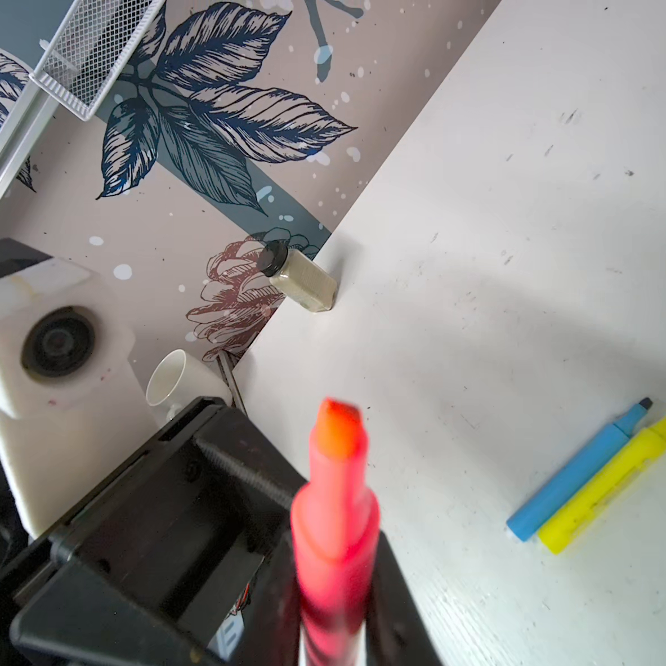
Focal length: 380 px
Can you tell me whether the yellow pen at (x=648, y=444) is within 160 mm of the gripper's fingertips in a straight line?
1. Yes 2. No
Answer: 2
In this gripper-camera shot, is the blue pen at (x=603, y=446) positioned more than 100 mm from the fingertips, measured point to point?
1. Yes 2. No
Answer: 1
